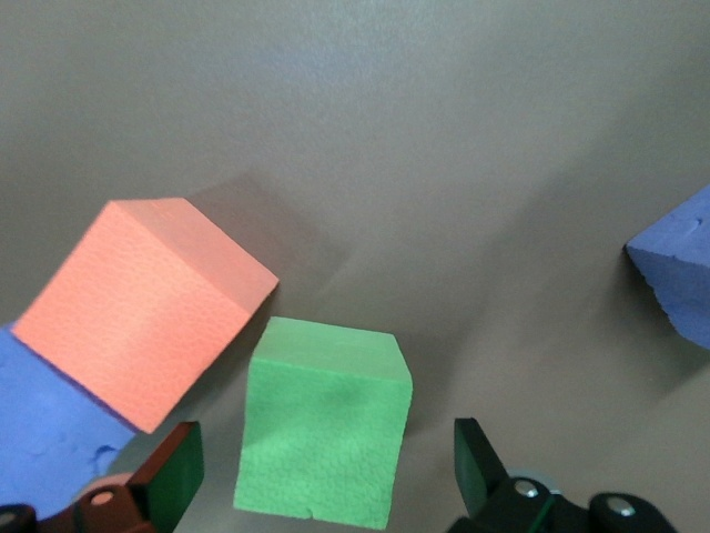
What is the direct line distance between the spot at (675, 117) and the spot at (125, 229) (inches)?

9.2

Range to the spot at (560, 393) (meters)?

0.219

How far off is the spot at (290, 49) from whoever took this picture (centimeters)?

18.6

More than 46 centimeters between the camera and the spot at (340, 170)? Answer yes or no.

No

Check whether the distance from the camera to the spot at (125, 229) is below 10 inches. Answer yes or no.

Yes

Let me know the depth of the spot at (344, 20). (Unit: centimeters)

18.4

